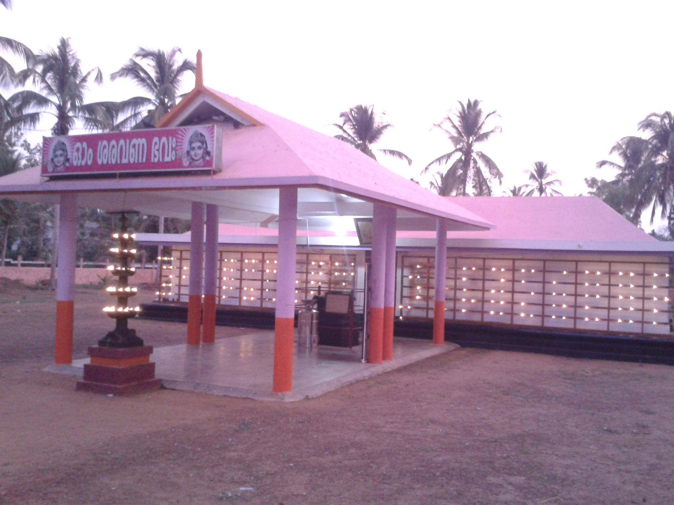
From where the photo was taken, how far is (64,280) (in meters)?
11.3

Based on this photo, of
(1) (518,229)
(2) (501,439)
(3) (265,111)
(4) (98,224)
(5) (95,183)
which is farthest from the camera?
(4) (98,224)

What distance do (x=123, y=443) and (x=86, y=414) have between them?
1.56m

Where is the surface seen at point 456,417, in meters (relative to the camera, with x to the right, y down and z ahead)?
(1.71, 2.37, 8.82)

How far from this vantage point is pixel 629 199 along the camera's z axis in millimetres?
33656

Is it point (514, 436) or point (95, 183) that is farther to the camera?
point (95, 183)

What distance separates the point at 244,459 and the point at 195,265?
8.76 metres

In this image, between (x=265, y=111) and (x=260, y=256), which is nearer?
(x=265, y=111)

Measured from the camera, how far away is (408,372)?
41.3ft

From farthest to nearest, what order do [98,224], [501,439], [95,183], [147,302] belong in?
[98,224], [147,302], [95,183], [501,439]

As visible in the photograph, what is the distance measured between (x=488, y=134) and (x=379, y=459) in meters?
29.9

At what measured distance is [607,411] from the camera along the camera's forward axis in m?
9.59

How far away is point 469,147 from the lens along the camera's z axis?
113 feet

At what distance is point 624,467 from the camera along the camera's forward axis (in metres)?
6.67

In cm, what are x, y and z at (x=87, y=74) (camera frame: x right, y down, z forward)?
(-1277, -915, 3152)

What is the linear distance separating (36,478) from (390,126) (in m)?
32.1

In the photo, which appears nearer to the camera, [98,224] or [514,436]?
[514,436]

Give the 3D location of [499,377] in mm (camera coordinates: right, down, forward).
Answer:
(3284, 2527, 12414)

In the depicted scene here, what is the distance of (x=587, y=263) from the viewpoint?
17.3 metres

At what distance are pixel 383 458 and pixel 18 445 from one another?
404cm

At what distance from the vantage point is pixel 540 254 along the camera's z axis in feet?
58.7

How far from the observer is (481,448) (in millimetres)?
7238

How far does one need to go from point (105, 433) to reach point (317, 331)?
309 inches
